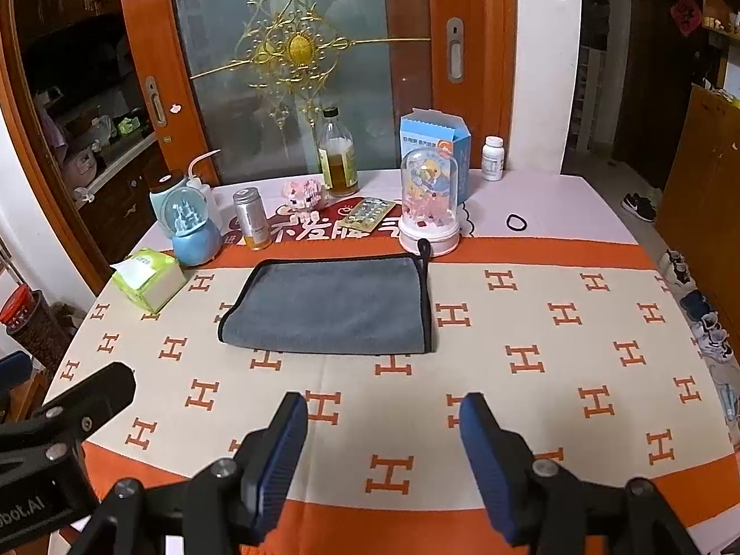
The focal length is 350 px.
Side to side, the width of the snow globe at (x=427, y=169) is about 3.5 inches.
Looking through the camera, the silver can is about 22.5 inches away.
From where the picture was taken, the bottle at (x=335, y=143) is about 26.0 inches away.
